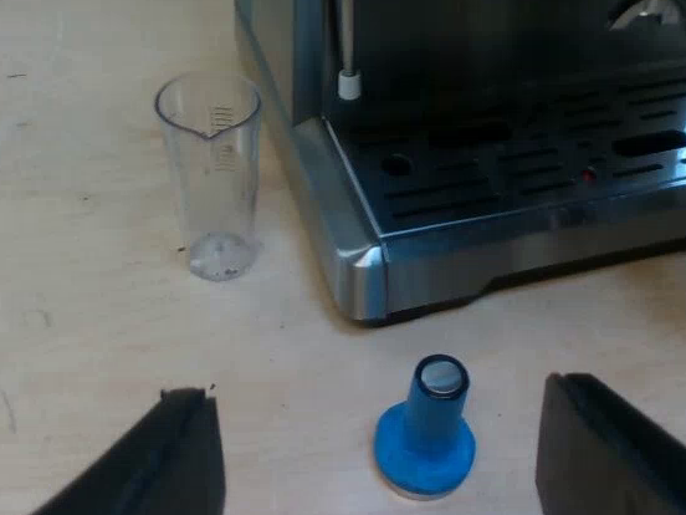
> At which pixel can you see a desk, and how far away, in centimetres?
column 64, row 326, 42 centimetres
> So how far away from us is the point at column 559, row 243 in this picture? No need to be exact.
43 centimetres
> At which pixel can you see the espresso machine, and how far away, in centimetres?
column 511, row 212, 43 centimetres
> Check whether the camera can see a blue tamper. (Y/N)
Y
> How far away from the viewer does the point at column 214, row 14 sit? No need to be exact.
66 centimetres
